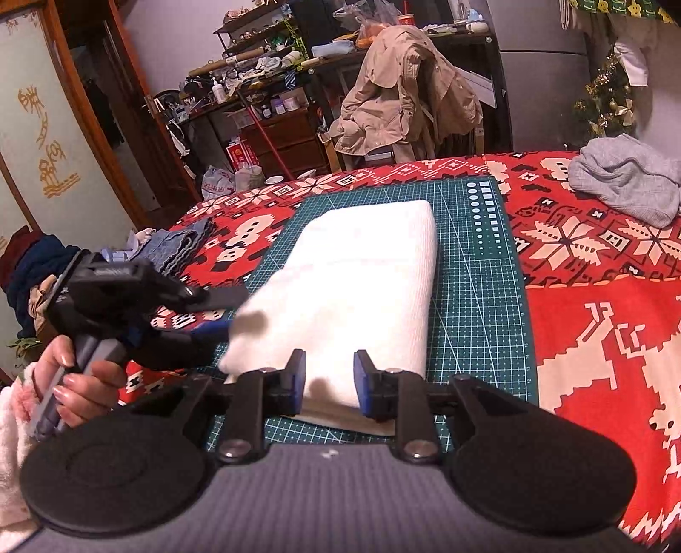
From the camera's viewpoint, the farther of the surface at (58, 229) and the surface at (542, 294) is the surface at (58, 229).
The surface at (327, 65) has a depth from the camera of 4.5ft.
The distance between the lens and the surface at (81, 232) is 4.6ft.
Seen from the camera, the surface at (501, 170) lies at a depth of 1.3ft.
